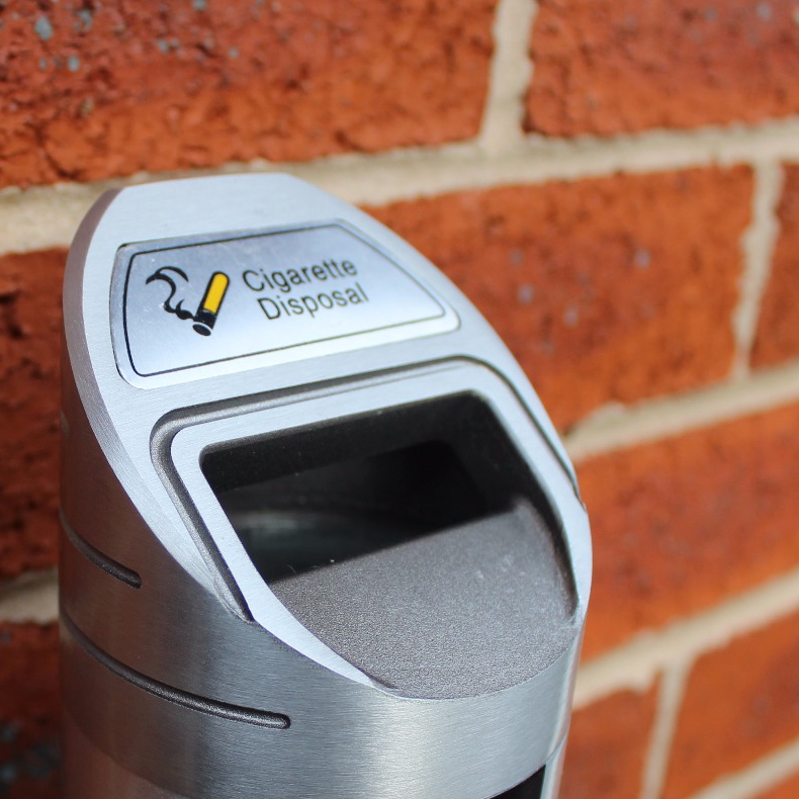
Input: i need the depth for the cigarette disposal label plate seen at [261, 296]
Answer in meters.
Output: 0.351
